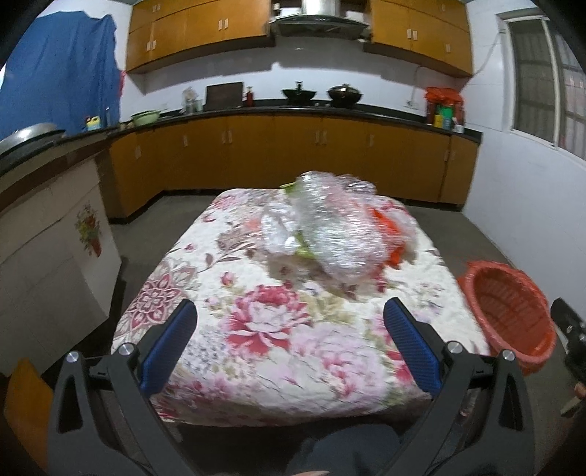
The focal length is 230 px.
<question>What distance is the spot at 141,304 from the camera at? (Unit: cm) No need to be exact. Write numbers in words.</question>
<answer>Twenty-eight centimetres.</answer>
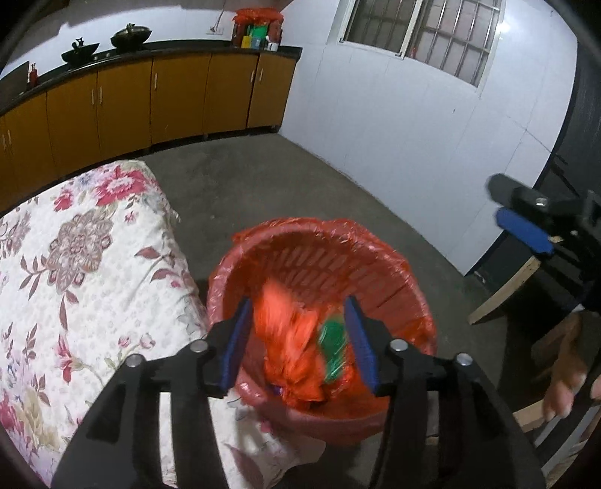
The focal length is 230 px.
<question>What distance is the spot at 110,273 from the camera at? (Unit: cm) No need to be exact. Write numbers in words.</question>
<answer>Twenty centimetres.</answer>
